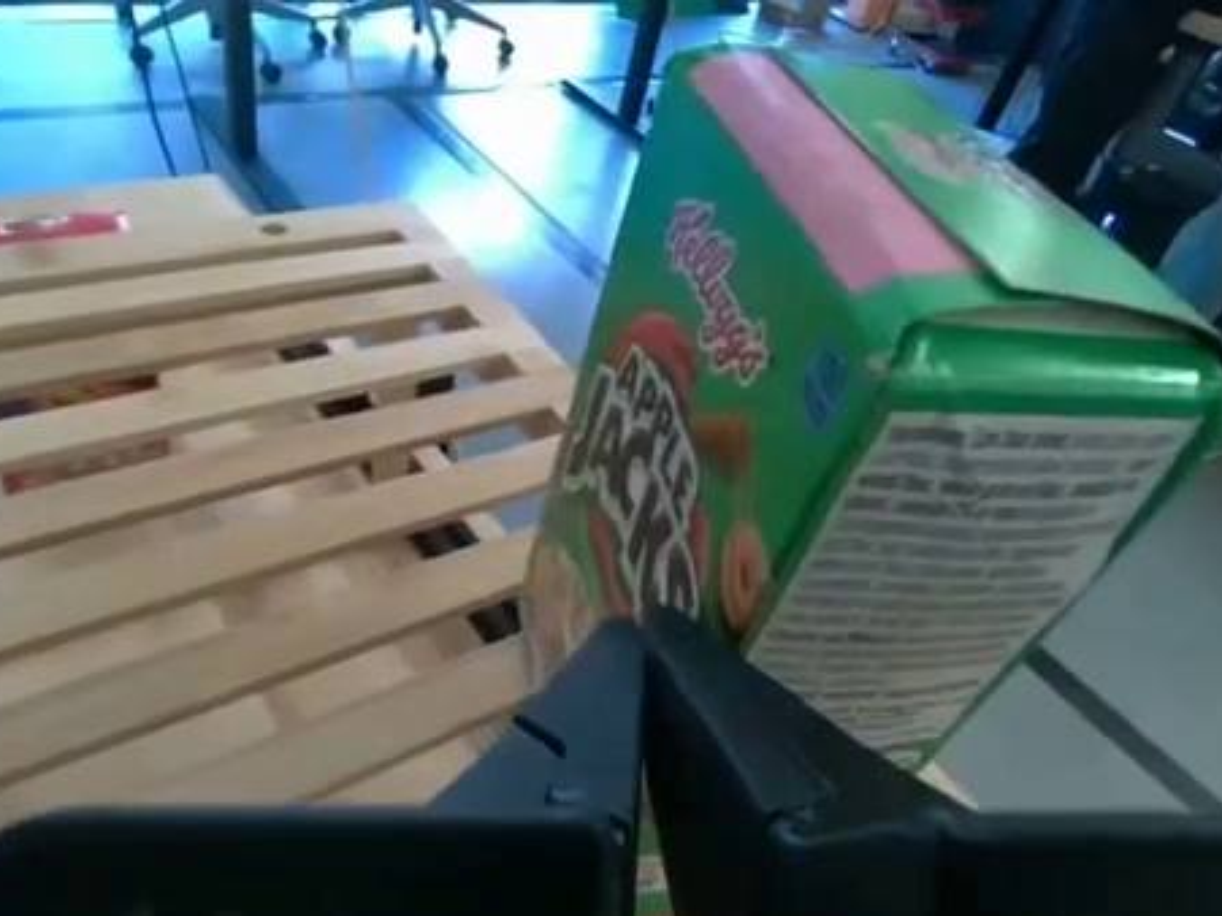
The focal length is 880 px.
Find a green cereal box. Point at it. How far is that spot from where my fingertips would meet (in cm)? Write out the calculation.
Where the fingertips would meet: pixel (644, 636), depth ≈ 10.9 cm
Green cereal box: pixel (909, 394), depth ≈ 7.8 cm
Forward = object depth − fingertip depth = 7.8 − 10.9 = -3.1 cm
Right of the fingertips ≈ 2.1 cm
Down from the fingertips ≈ -2.7 cm
Straight-line distance = √(forward² + right² + down²) = √((-3.1)² + 2.1² + (-2.7)²) = 4.6 cm
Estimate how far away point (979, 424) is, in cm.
8.1
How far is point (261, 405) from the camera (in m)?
0.238
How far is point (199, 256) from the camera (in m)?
0.284
